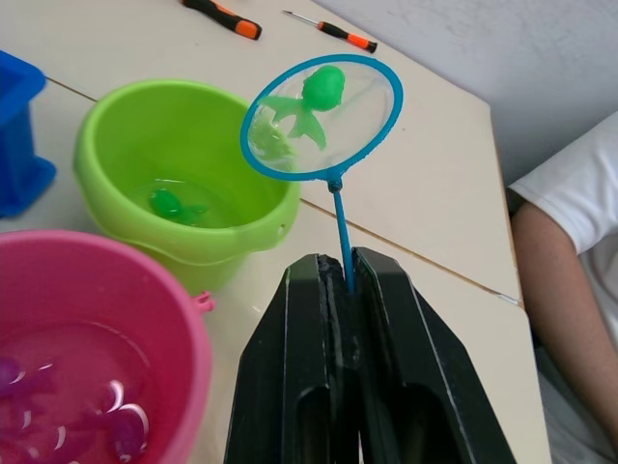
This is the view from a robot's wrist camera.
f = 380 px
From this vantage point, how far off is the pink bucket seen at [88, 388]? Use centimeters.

Approx. 18cm.

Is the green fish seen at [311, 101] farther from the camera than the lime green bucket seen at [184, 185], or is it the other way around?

The lime green bucket.

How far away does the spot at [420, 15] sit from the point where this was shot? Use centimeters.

Approx. 59cm.

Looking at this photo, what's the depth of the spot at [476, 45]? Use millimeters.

Approx. 609mm.

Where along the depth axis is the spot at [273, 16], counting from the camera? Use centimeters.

Approx. 51cm.

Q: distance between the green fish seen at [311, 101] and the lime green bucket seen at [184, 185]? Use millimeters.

Approx. 123mm.

